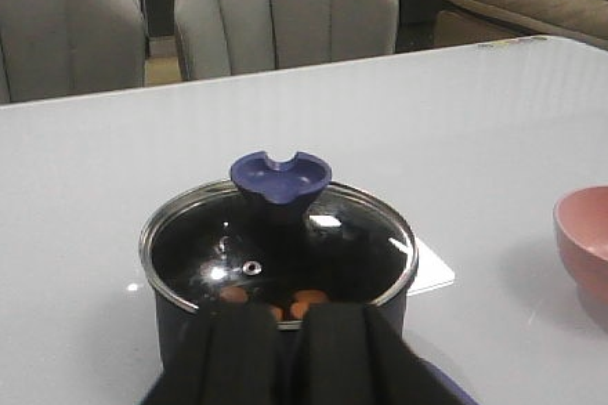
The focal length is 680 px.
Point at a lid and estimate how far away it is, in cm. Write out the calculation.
Location: (212, 245)
Edge pixels: (141, 252), (416, 255)
Apparent size = √((416 - 141)² + (255 - 252)²) = 275 px
Physical size ≈ 16.6 cm
Distance = focal length · physical size / apparent size = 680 · 16.6 / 275 = 41.0 cm
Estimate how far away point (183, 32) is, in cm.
125.1
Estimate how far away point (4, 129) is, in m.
0.788
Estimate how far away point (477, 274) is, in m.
0.541
